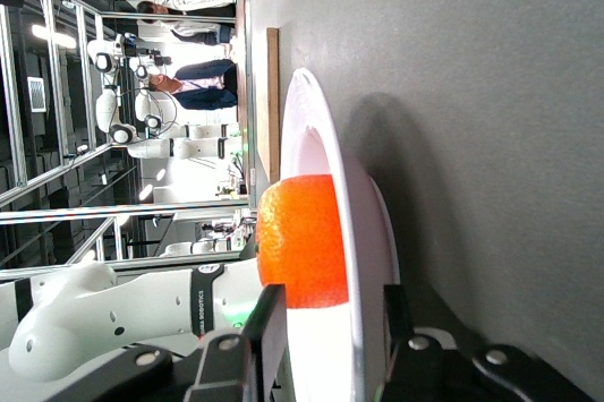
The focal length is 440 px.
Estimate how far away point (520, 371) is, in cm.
10.3
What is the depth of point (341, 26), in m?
0.28
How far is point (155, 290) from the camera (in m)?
0.72
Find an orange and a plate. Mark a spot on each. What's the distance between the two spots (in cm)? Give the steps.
Orange: pixel (297, 227), depth ≈ 18.9 cm
Plate: pixel (334, 341), depth ≈ 25.3 cm
Offset in the image plane ≈ 7.7 cm
Depth offset = 25.3 - 18.9 = 6.4 cm
Distance = √(offset in the image plane² + depth offset²) = √(7.7² + 6.4²) = 10.0 cm
